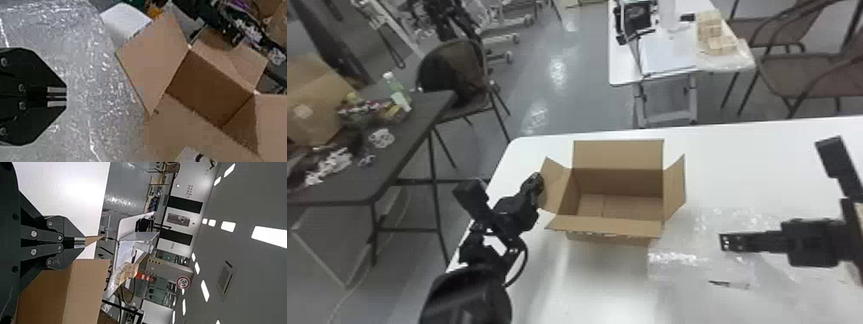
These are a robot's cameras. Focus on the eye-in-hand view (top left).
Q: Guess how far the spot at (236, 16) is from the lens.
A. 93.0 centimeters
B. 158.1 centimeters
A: B.
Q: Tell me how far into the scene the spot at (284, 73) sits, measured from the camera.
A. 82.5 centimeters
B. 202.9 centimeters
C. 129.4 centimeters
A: C.
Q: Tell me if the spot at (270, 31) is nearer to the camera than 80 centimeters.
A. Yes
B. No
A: B.
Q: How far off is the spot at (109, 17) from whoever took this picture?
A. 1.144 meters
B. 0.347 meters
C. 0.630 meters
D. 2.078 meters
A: C.
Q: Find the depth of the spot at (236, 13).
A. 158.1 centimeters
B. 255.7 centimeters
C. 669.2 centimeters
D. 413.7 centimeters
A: A.
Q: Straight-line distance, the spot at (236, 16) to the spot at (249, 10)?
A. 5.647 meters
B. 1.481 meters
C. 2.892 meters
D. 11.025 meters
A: B.
